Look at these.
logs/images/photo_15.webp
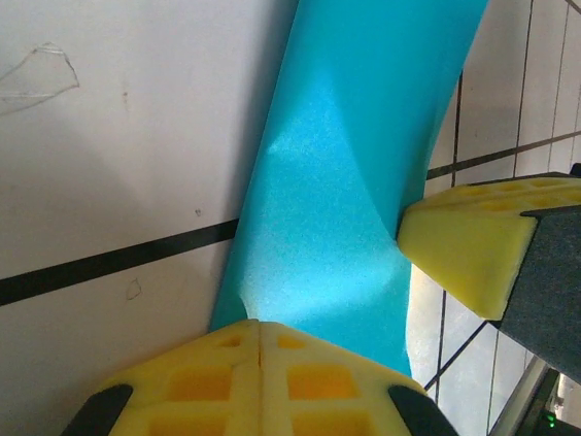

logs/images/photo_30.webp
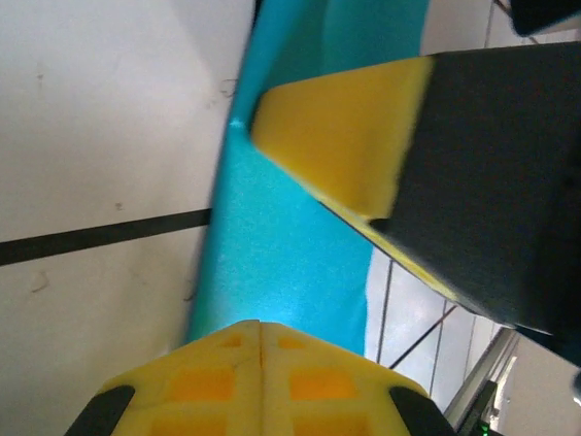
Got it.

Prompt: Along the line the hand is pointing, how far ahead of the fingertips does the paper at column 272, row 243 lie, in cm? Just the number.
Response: 3.0

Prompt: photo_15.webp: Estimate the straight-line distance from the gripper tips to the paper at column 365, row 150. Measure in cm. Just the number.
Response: 6.2

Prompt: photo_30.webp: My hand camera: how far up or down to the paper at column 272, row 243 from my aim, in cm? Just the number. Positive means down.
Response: -0.8

